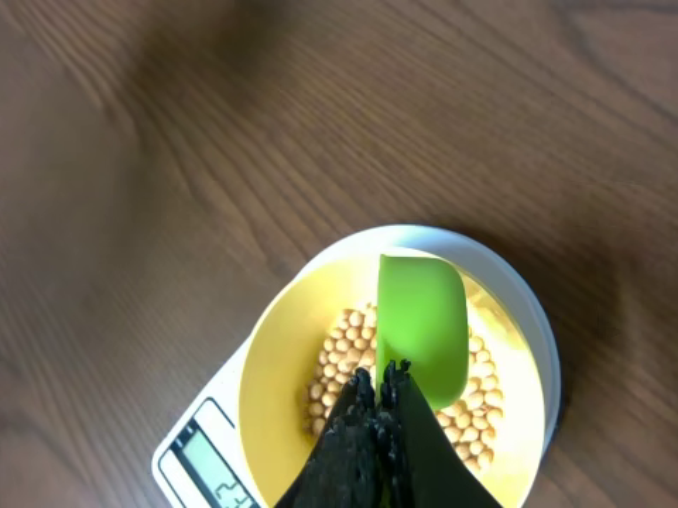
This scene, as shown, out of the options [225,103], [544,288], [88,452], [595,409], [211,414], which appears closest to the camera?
[595,409]

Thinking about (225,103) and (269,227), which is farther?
(225,103)

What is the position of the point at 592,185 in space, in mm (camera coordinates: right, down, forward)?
(141, -38, 245)

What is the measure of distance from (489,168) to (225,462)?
22.4 cm

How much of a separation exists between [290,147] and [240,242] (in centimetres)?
7.4

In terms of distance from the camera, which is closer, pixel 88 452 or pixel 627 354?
pixel 627 354

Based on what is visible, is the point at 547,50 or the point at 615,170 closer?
the point at 615,170

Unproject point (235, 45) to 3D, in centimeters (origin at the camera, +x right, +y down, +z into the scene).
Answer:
(-8.2, -16.5, 36.5)

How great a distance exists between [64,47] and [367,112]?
32.2cm

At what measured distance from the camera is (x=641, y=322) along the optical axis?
219mm

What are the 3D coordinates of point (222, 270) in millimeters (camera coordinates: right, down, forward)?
(-78, 11, 312)

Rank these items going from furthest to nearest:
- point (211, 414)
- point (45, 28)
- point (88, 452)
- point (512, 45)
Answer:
point (45, 28) > point (88, 452) > point (512, 45) > point (211, 414)

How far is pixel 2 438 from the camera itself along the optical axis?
0.338 m

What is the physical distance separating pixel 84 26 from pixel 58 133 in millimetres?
113

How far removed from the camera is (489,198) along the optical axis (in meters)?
0.263

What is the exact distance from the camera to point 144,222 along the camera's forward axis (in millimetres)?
347

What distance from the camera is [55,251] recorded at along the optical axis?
37.0 centimetres

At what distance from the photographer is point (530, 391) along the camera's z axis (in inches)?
6.19

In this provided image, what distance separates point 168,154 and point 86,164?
0.266 ft

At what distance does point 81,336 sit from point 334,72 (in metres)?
0.262

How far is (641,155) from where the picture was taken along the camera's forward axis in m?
0.240

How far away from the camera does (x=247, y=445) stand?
18.5 centimetres

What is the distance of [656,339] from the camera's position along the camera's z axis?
0.215 meters
